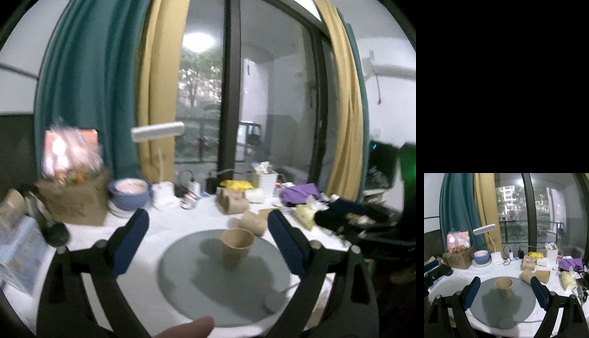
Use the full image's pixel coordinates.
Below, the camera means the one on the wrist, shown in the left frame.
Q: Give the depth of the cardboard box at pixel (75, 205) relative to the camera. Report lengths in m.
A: It's 0.347m away.
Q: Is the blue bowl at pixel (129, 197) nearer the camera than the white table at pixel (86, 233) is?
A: No
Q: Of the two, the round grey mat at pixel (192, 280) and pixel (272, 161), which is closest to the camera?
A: The nearer one is the round grey mat at pixel (192, 280).
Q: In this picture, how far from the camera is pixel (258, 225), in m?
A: About 0.425m.
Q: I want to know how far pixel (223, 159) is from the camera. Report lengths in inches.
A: I'd say 30.4in.
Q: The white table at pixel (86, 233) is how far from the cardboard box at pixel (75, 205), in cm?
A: They're about 9.1cm apart.
